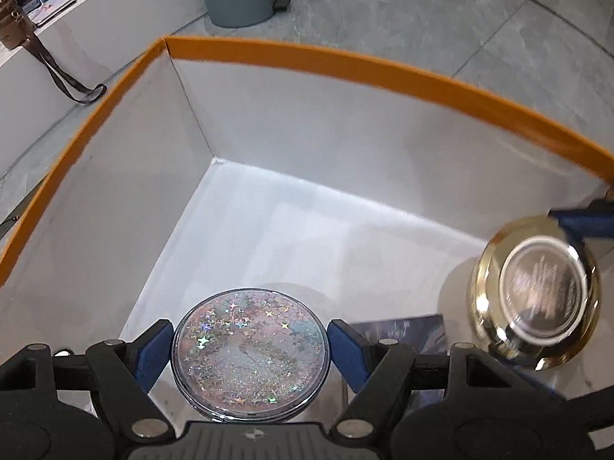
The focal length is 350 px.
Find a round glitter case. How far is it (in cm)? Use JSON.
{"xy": [249, 354], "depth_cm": 12.1}
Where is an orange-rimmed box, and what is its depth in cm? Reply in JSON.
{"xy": [299, 55], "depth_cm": 14.6}
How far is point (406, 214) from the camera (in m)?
0.213
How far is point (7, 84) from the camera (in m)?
0.743
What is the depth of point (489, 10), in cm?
90.6
